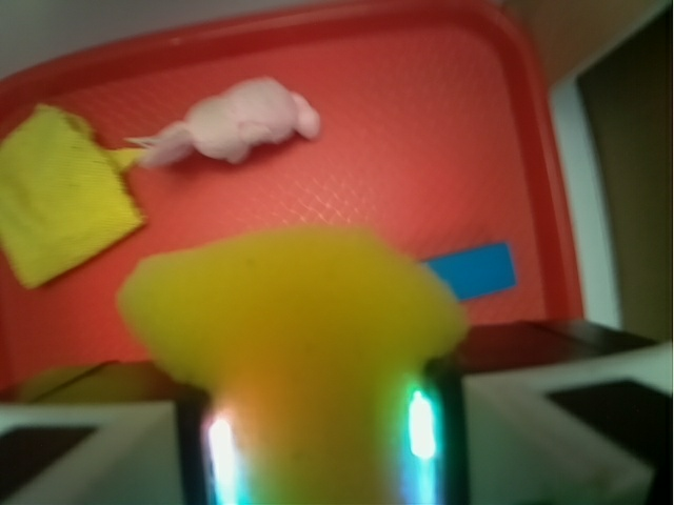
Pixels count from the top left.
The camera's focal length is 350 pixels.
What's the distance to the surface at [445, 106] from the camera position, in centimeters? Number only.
22.9
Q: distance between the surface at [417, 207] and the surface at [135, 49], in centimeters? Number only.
21.4
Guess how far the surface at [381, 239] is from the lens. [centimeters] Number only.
22.9
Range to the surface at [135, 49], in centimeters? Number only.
21.7
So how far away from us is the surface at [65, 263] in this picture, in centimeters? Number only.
21.8
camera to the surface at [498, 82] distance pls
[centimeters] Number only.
22.8
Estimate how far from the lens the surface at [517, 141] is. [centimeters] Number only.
22.7
